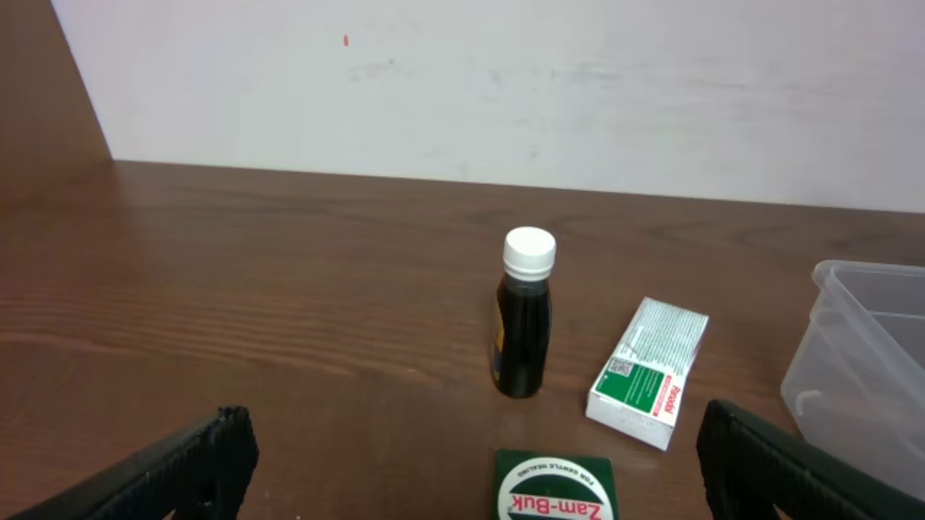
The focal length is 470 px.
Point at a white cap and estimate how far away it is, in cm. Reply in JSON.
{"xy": [528, 243], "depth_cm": 26.7}
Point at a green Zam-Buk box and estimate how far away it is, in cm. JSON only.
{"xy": [551, 486], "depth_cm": 23.6}
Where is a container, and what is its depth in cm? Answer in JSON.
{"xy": [853, 389], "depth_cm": 25.1}
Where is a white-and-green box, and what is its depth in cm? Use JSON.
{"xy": [638, 390], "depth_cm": 28.7}
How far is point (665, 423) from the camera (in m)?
0.269
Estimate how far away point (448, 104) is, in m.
0.567
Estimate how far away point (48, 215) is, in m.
0.516
